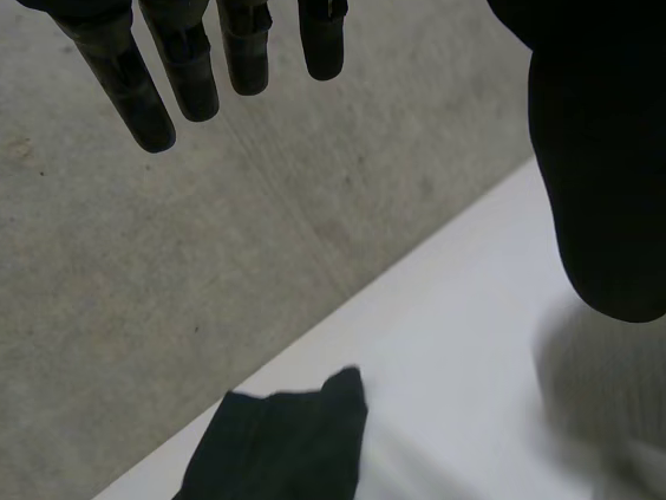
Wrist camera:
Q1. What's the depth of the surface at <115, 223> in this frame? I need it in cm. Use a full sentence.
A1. The depth of the surface at <115, 223> is 60.6 cm.

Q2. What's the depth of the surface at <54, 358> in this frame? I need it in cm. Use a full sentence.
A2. The depth of the surface at <54, 358> is 58.4 cm.

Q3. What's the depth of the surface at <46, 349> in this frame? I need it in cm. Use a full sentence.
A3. The depth of the surface at <46, 349> is 58.1 cm.

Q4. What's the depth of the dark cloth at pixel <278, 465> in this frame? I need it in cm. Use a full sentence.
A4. The depth of the dark cloth at pixel <278, 465> is 36.5 cm.

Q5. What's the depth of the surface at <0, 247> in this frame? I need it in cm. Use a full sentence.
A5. The depth of the surface at <0, 247> is 56.3 cm.

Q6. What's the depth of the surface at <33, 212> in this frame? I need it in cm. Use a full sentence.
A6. The depth of the surface at <33, 212> is 57.5 cm.

